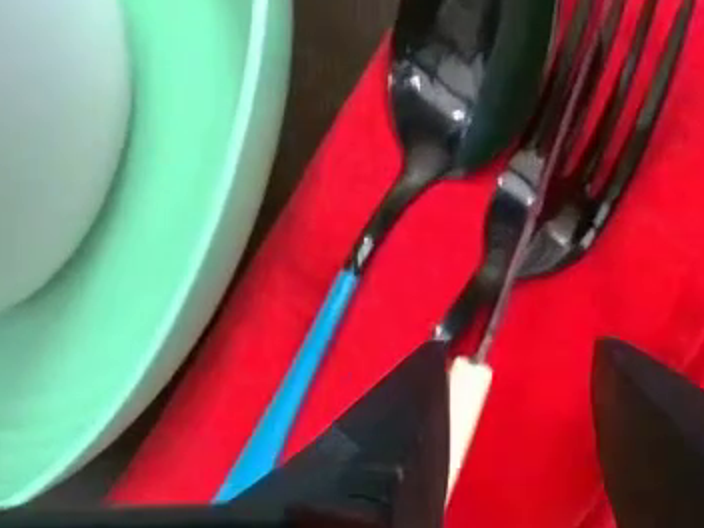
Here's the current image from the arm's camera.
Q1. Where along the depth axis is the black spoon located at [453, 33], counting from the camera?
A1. approximately 13.5 centimeters

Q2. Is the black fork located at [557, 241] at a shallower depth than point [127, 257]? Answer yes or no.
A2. yes

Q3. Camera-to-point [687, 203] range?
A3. approximately 11.7 centimeters

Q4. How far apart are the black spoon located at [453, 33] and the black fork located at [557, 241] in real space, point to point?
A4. approximately 4.9 centimeters

